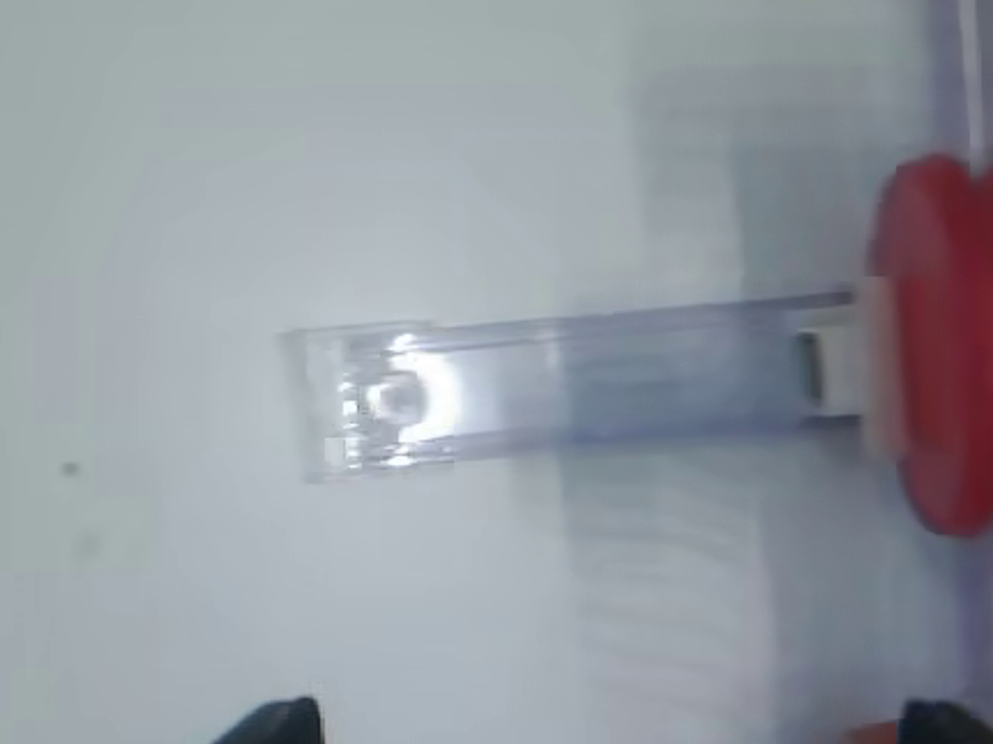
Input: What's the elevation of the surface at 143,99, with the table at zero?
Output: about 0.0 cm
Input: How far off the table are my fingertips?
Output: about 17.8 cm
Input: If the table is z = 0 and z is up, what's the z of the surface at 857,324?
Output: about 4.0 cm
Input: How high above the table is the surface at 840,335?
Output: about 4.1 cm
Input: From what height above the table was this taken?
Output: about 29.1 cm
